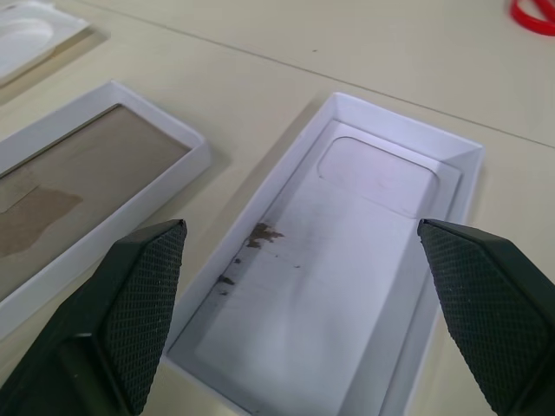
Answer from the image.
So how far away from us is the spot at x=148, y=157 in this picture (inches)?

That's 9.2 inches.

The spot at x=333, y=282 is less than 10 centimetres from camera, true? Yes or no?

no

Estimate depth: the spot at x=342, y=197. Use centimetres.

The spot at x=342, y=197 sits about 21.1 centimetres away.

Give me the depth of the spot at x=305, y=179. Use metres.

Depth: 0.222 metres.

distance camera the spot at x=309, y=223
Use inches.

The depth is 7.9 inches.

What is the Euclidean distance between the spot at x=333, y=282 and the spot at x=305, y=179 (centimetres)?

Somewhere around 7.3 centimetres.

